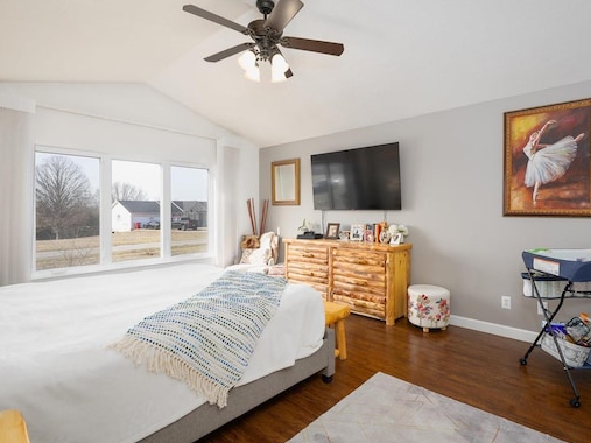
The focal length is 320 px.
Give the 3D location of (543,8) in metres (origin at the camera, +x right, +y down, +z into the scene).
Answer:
(1.75, -1.50, 2.06)

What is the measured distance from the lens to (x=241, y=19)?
2811 millimetres

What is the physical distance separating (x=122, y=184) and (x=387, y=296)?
3612mm

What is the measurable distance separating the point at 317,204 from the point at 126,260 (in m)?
2.64

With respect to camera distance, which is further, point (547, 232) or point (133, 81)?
point (133, 81)

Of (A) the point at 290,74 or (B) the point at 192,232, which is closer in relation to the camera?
(A) the point at 290,74

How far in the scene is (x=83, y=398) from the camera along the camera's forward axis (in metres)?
1.37

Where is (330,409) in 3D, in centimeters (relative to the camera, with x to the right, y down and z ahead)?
(23, 118, 201)

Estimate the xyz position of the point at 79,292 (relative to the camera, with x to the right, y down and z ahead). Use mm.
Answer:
(-1580, 519, 2499)

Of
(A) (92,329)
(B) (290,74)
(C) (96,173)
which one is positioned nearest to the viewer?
(A) (92,329)

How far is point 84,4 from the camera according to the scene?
7.38ft

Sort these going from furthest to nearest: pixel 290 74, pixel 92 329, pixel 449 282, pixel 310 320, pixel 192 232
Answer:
pixel 192 232 → pixel 449 282 → pixel 290 74 → pixel 310 320 → pixel 92 329

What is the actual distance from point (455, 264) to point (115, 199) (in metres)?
4.22

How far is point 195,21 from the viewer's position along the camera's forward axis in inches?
108

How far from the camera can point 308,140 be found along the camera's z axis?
482cm

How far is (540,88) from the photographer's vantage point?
2.73m

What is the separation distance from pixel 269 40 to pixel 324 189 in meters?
2.47

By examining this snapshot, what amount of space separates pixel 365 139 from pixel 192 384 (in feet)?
11.3

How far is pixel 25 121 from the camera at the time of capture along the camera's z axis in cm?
341

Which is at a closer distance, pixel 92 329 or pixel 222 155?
pixel 92 329

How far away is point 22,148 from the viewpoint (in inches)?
134

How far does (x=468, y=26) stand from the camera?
235 centimetres

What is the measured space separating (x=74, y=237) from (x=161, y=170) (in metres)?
1.33
